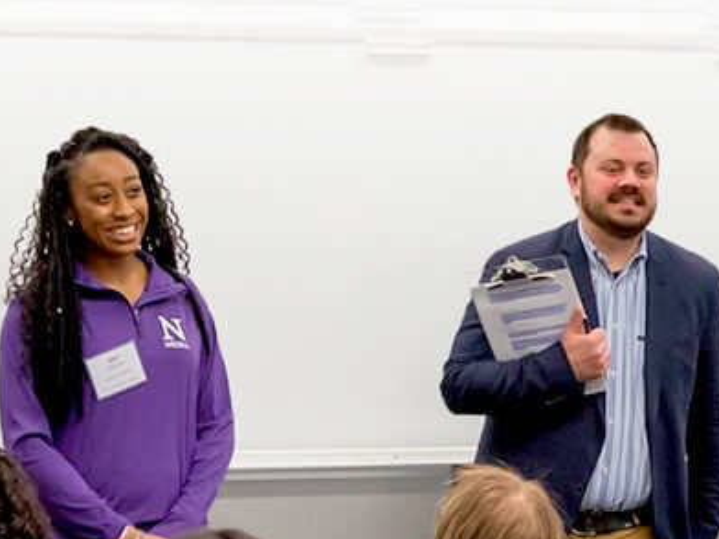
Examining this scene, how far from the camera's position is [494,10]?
20.1 feet

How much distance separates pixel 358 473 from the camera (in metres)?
6.04

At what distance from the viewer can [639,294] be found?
18.2 ft

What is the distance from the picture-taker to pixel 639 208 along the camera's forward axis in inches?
215

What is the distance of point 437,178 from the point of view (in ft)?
20.0

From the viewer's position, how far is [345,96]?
6.07m

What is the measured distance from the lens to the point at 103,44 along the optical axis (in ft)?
19.6

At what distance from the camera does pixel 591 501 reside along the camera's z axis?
214 inches

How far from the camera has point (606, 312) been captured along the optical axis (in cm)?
551

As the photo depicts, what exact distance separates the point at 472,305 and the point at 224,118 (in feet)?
3.03

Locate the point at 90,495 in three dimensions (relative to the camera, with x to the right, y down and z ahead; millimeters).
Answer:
(-526, 448, 5064)

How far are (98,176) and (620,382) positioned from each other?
1.21 meters

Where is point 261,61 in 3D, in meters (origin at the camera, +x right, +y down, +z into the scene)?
(-0.22, -0.49, 6.03)

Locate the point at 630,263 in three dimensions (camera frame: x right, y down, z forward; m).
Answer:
(0.59, -0.01, 5.54)
